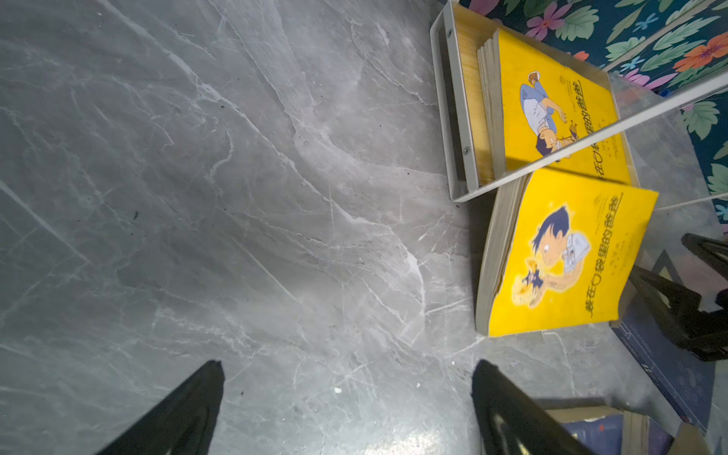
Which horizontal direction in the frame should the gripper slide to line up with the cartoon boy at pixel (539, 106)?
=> right
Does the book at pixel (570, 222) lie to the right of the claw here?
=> yes
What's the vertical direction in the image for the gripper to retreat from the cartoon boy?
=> down
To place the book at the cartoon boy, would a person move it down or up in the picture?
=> up
